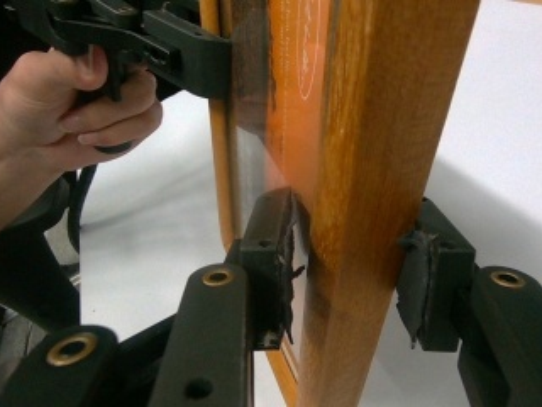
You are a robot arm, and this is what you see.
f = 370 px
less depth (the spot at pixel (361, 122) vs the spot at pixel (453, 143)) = the spot at pixel (361, 122)
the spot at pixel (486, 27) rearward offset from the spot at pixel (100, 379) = 299mm
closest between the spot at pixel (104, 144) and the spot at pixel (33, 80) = the spot at pixel (33, 80)
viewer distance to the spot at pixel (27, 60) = 200mm
